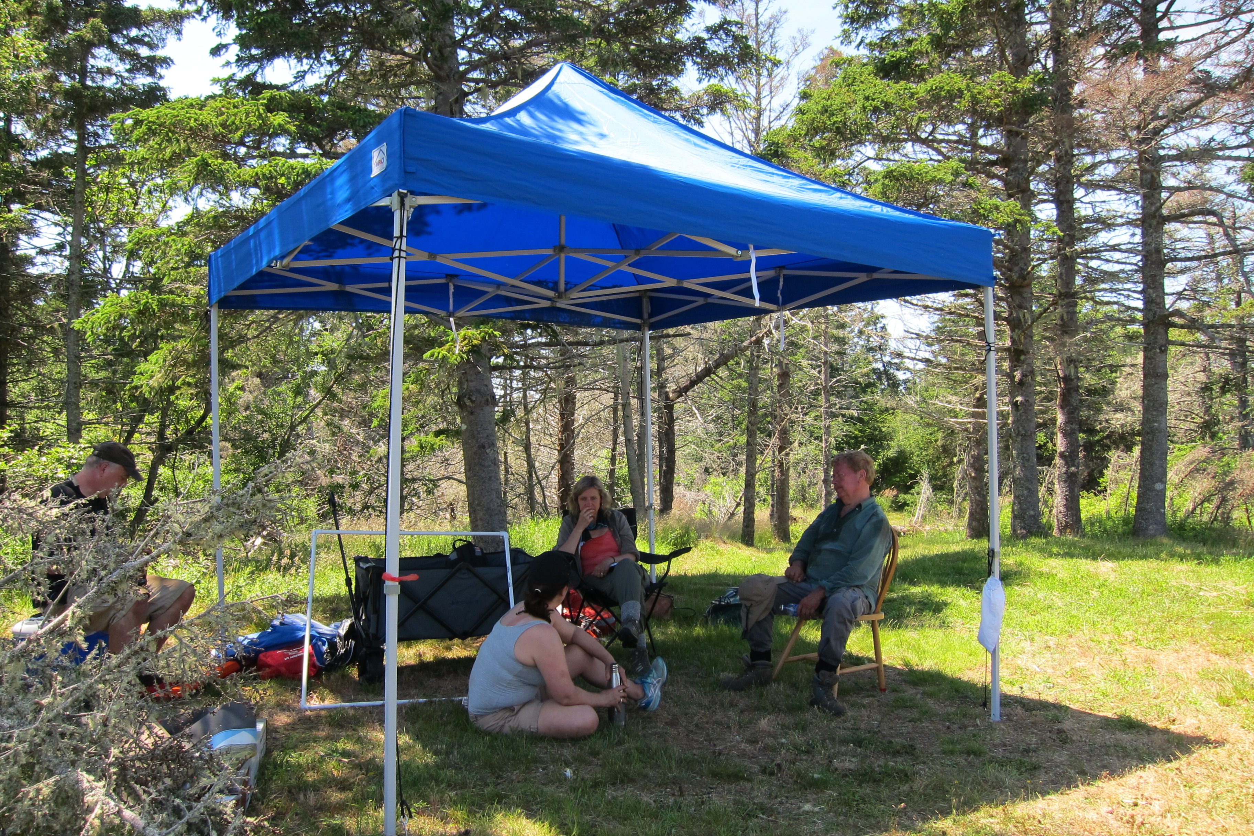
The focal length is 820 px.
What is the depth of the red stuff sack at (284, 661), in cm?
414.1
